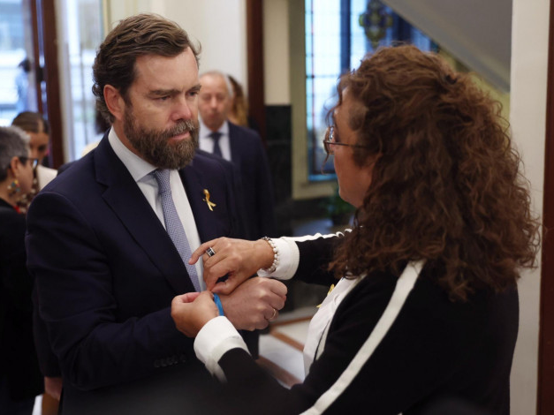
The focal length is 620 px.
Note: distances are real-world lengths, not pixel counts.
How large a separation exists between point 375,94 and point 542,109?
3.93 feet

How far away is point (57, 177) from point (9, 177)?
3.31 feet

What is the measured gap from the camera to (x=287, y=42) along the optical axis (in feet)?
15.8

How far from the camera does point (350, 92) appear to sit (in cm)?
119

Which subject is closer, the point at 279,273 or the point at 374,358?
the point at 374,358

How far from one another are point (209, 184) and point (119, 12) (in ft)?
11.0

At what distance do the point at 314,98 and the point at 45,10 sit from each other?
367 cm

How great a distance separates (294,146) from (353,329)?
6.33 m

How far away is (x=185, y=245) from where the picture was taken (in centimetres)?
157

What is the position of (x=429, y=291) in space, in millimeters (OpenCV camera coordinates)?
(265, 146, 1064)

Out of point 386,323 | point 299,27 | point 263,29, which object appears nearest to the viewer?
point 386,323

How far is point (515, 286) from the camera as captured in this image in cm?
118

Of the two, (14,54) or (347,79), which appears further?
(14,54)

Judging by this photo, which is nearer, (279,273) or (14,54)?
(279,273)

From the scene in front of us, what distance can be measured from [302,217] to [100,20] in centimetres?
375

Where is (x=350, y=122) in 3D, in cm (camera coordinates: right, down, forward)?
(14, -16, 119)

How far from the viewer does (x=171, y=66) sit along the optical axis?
156cm

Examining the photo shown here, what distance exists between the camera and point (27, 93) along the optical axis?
5.01 metres

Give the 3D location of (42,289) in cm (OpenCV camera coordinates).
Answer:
(-53, 19, 140)

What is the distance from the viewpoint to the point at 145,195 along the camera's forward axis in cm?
158

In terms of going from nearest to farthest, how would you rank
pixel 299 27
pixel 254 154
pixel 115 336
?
1. pixel 115 336
2. pixel 254 154
3. pixel 299 27

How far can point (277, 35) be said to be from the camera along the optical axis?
187 inches

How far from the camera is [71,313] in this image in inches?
53.7
